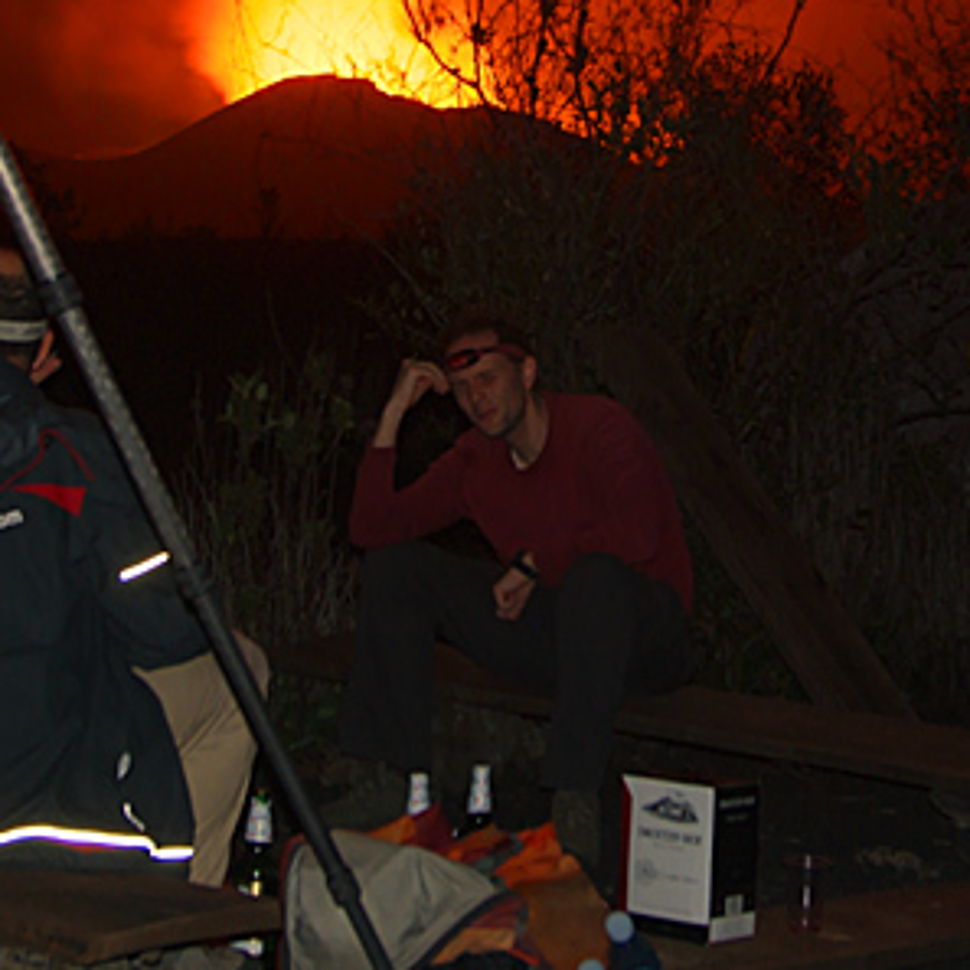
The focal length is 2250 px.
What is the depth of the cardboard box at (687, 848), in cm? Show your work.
Edges: (691, 778), (692, 942)
Physical span ≈ 32.8 cm
Span in pixels = √((692 - 691)² + (942 - 778)²) = 164 px
Depth = focal length · physical span / span in pixels = 2250 · 32.8 / 164 = 450.0 cm
